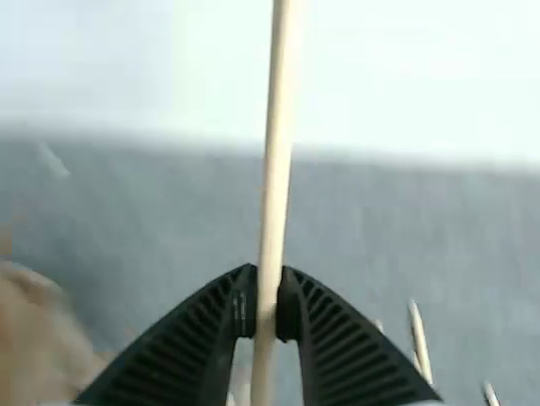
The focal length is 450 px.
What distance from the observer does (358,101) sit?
1.271ft

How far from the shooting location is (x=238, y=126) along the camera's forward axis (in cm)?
41.6

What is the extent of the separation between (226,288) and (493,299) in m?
0.303

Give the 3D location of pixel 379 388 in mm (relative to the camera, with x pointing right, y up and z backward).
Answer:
(20, -35, -85)

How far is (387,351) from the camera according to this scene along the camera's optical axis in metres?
0.094

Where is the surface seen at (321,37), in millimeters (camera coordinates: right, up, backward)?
(39, 125, -340)

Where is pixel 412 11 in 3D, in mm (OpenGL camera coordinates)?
(103, 138, -321)

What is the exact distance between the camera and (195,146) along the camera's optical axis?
16.69 inches

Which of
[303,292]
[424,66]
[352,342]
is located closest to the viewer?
[352,342]

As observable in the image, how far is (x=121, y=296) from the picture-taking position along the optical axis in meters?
0.344

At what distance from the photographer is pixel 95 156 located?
41.2 cm

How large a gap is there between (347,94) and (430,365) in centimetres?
22.2

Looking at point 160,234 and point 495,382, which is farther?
point 160,234

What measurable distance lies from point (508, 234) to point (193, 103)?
0.296m

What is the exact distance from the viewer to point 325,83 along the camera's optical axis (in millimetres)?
373

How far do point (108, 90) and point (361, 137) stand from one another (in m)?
0.227

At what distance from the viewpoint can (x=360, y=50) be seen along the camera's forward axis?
13.71 inches

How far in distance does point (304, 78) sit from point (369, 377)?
12.33 inches

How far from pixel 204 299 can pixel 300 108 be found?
30.7cm

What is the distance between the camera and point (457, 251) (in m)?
0.373

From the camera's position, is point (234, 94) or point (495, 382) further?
point (234, 94)

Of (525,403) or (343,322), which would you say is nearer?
(343,322)

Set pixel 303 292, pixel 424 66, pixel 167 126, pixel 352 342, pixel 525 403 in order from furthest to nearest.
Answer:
pixel 167 126 > pixel 424 66 > pixel 525 403 > pixel 303 292 > pixel 352 342
